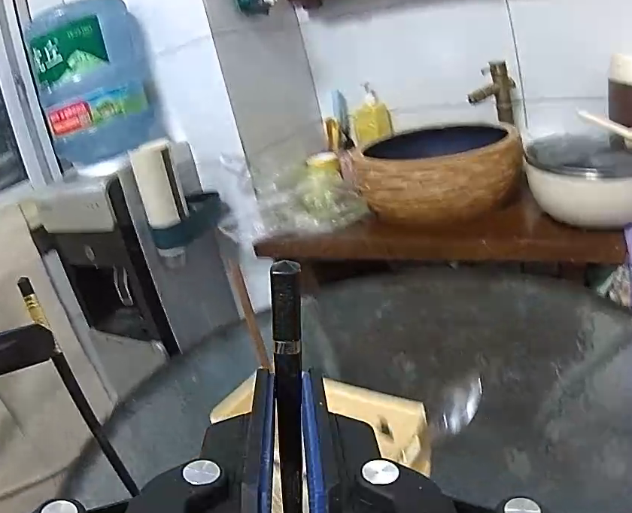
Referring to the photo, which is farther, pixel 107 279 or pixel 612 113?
pixel 107 279

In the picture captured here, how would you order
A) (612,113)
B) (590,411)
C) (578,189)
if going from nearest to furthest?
(590,411) → (578,189) → (612,113)

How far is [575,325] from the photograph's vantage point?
542 millimetres

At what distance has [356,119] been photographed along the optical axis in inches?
48.30

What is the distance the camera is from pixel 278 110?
1.161 meters

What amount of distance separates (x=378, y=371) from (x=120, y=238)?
64.7cm

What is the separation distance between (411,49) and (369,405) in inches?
42.64

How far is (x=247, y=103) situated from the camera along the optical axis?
104.7 cm

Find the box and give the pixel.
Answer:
(376, 417)

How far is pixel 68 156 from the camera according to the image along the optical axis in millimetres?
983

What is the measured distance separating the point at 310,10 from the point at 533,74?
64.2cm

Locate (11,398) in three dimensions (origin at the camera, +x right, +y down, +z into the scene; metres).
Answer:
(-0.781, 0.368, 0.972)

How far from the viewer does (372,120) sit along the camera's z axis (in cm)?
121.0

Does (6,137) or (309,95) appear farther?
(309,95)

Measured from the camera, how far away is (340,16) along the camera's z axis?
118.1 cm

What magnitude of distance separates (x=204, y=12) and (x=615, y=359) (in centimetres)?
100.2

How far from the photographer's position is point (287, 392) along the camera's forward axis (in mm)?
114

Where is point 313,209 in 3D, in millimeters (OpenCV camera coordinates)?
(-6, -106, 1046)
